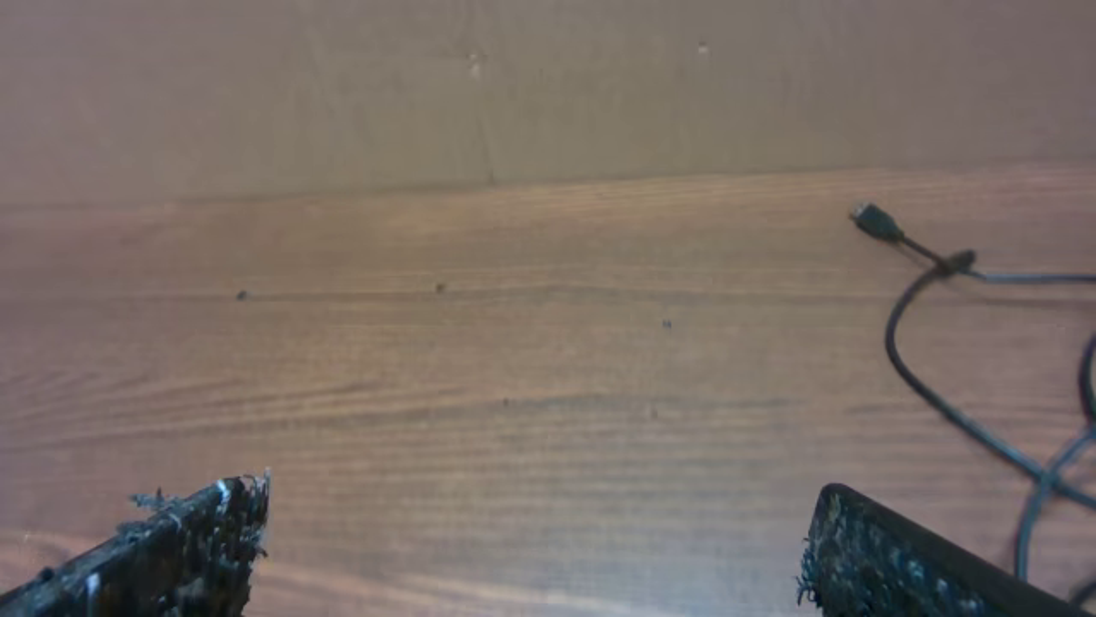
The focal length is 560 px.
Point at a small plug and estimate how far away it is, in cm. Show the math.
Position in the image: (869, 216)
Edges: (857, 208), (899, 240)
Size in pixels = √((899 - 857)² + (240 - 208)²) = 53 px
Real size ≈ 3.9 cm
Depth = focal length × real size / size in pixels = 560 × 3.9 / 53 = 41.2 cm
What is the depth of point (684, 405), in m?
0.327
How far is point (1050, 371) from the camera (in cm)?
30.7
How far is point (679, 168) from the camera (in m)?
0.515
